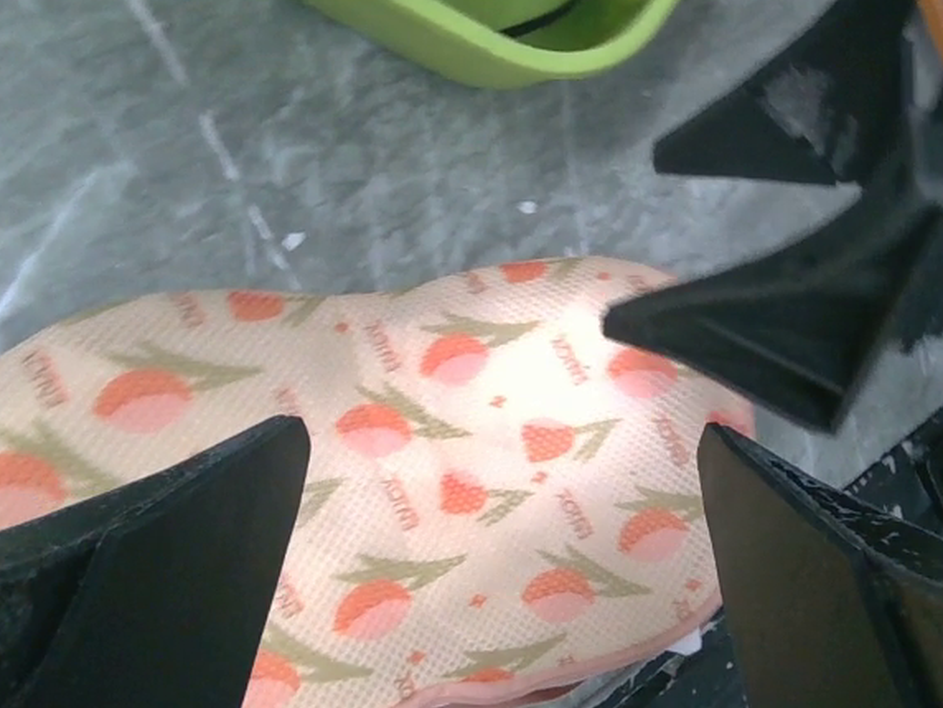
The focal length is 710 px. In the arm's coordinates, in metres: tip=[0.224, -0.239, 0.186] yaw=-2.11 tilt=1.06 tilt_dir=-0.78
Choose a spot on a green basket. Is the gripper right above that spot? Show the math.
Green basket: pixel (437, 27)
Where the gripper would land: (376, 433)
Gap right in the picture ≈ 0.009 m
Gap up in the picture ≈ 0.149 m
Picture right, in the arm's axes = (cos(yaw), sin(yaw)) = (cos(-2.11), sin(-2.11)) = (-0.513, -0.858)
Picture up, in the arm's axes = (-sin(yaw), cos(yaw)) = (0.858, -0.513)
Move = gap right × picture right + gap up × picture up = 0.009 × (-0.513, -0.858) + 0.149 × (0.858, -0.513) = (0.123, -0.084) m
Goal = tip + move = (0.224, -0.239) + (0.123, -0.084) = (0.347, -0.323) m
Length of the move = √(0.123² + (-0.084)²) = 0.149 m
Lined up (within 0.02 m)? 0.149 ≥ 0.02, so no
